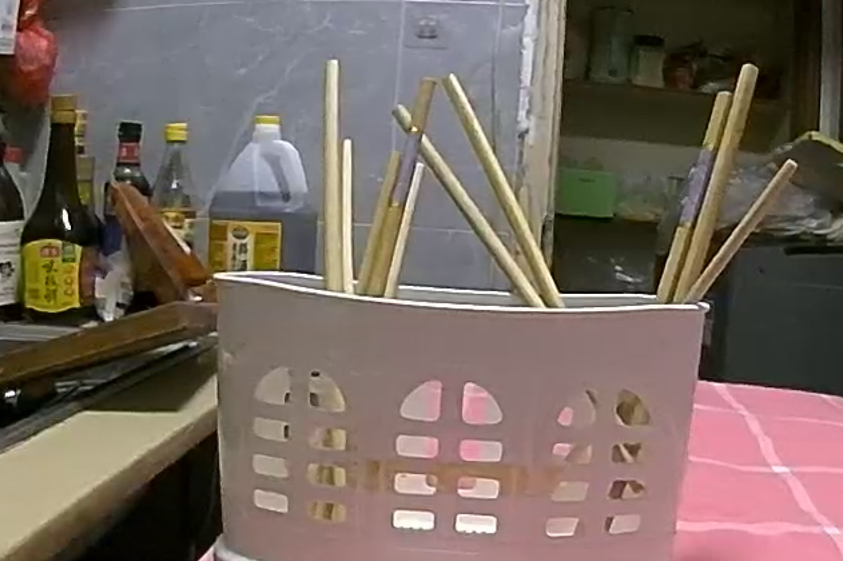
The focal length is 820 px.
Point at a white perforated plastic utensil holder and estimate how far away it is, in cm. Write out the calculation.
Location: (436, 454)
Edge pixels: (221, 446), (681, 476)
Size in pixels = √((681 - 221)² + (476 - 446)²) = 461 px
Physical size ≈ 17.1 cm
Depth = focal length × physical size / size in pixels = 820 × 17.1 / 461 = 30.4 cm
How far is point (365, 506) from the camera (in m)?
0.28
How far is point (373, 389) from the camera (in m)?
0.28
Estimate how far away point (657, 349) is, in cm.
28.3
